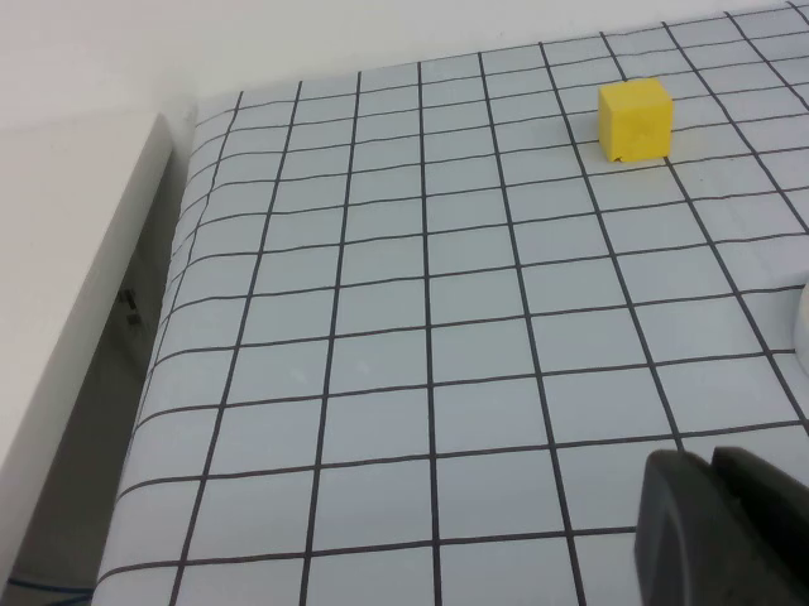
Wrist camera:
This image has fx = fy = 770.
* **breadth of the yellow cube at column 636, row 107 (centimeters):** 4.3
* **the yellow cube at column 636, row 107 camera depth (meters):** 0.442
